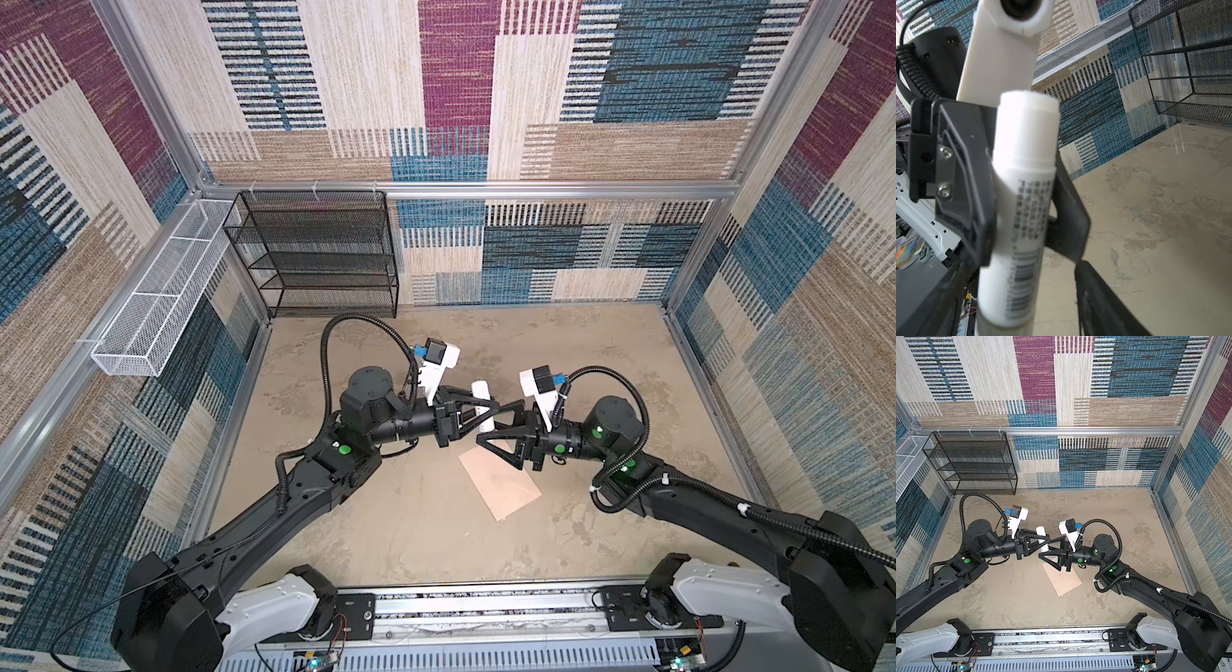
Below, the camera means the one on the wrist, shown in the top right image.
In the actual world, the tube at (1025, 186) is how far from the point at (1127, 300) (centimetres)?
Roughly 36.6 centimetres

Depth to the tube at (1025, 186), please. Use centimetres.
Roughly 6.0 centimetres

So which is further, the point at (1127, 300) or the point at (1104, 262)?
The point at (1104, 262)

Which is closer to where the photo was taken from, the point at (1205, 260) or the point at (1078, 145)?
The point at (1205, 260)

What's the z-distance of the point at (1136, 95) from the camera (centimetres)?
Roughly 75.8 centimetres

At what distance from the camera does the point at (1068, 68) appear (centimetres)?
Roughly 64.9 centimetres

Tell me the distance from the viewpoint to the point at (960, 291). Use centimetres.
Roughly 7.9 centimetres

